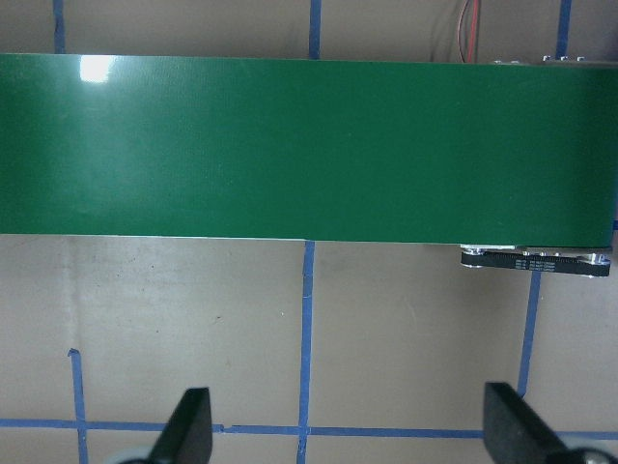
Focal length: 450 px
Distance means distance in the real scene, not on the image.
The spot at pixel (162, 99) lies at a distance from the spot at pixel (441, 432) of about 17.6 inches.
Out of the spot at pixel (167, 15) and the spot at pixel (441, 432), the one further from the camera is the spot at pixel (441, 432).
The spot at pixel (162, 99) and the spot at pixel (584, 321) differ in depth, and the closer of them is the spot at pixel (162, 99).
